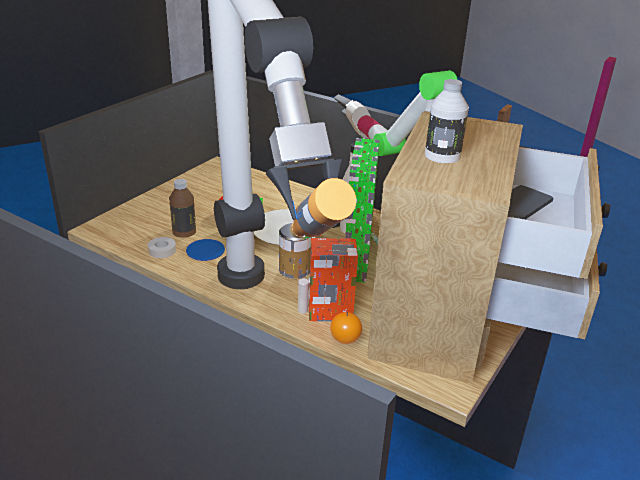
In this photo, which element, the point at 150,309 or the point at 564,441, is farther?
the point at 564,441

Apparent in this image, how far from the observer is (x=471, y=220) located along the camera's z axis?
3.495ft

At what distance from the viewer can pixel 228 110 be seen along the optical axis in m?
1.281

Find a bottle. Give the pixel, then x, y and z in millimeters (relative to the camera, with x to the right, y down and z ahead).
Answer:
(447, 124), at (217, -196, 1123)

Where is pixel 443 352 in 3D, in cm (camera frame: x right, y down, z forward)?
(22.7, 20.7, 121.5)

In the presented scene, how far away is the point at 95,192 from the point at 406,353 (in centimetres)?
91.3

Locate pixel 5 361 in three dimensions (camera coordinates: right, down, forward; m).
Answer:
(-0.584, 0.226, 1.228)

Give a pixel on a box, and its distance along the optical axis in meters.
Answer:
(364, 200), 1.386 meters

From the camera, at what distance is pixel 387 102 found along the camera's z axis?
4843 mm

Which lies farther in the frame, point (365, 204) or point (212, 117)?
point (212, 117)

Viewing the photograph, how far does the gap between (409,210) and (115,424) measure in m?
0.598

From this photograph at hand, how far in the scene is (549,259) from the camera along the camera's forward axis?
1085mm

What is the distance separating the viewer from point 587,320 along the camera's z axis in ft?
3.662

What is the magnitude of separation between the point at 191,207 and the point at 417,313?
26.56 inches

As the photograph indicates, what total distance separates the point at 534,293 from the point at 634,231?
100.20 inches

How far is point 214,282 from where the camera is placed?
147.7cm

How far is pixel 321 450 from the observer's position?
0.802 metres

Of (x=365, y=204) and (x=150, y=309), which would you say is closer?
(x=150, y=309)

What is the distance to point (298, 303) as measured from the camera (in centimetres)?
138.4
